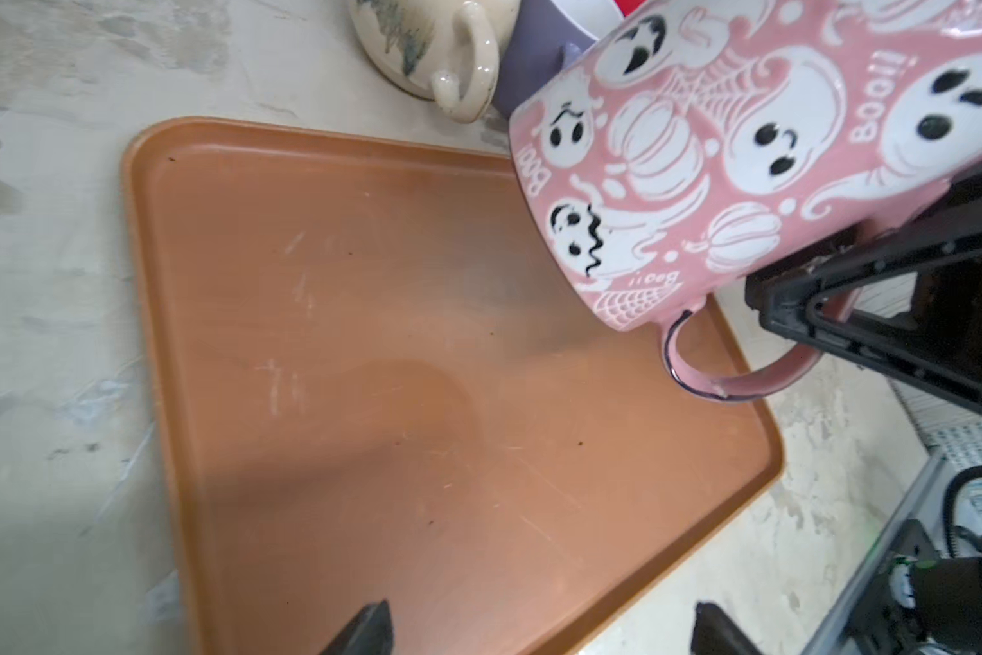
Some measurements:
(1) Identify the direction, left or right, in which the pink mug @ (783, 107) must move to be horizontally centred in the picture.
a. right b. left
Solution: b. left
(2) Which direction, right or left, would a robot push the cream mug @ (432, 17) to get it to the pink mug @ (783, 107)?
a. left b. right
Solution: b. right
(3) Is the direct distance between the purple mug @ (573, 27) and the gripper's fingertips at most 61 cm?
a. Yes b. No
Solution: a. Yes
